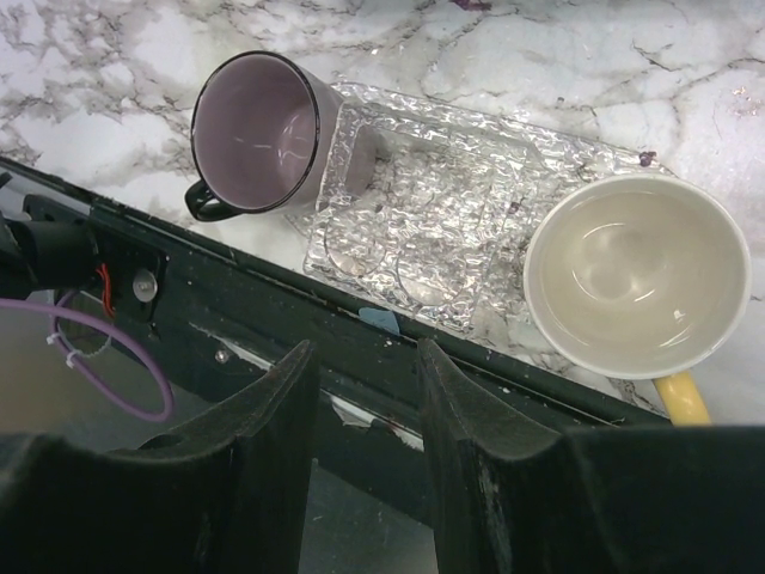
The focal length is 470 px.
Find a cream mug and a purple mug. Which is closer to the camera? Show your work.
Cream mug: pixel (638, 268), depth ≈ 26.9 cm
Purple mug: pixel (264, 120), depth ≈ 31.7 cm
Depths: 26.9 < 31.7
Answer: cream mug
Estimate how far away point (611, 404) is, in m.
0.29
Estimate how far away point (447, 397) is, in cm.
9.5
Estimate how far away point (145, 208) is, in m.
0.42
